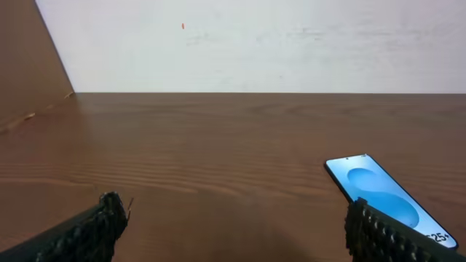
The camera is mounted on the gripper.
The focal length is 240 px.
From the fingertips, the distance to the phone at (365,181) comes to 28 centimeters.
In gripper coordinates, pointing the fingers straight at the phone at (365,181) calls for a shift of 17 centimeters to the right and 12 centimeters down.
